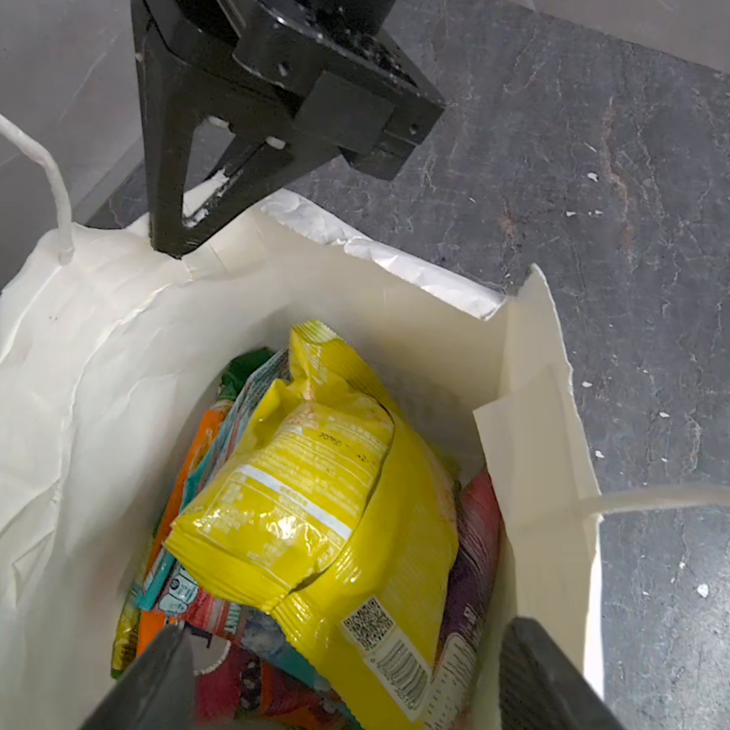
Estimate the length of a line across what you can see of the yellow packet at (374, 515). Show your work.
True size ~ 9.7 cm
Opposite edges: (277, 621), (432, 452)
Size in pixels = sqrt((432 - 277)**2 + (621 - 452)**2) = 229 px
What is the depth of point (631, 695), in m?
0.342
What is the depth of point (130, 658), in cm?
26.7
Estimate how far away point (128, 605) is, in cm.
27.7
